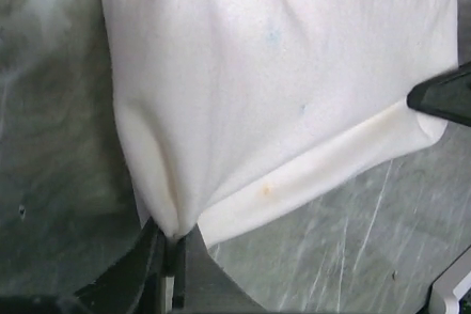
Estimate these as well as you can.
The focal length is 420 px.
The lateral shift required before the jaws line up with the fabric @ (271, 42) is 3.4 cm right.
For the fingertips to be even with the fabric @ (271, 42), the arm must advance 5.5 cm.
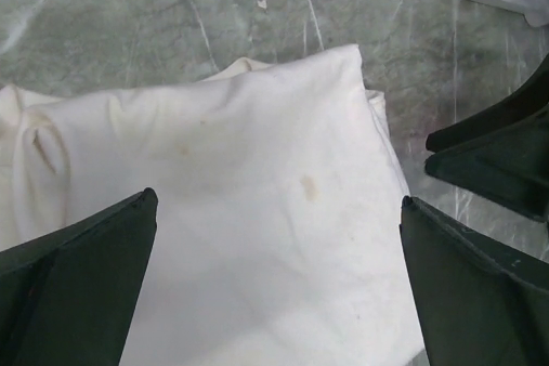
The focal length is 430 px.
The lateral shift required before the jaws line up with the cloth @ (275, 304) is 0.6 cm left.
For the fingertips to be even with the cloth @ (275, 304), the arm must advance 1.2 cm.
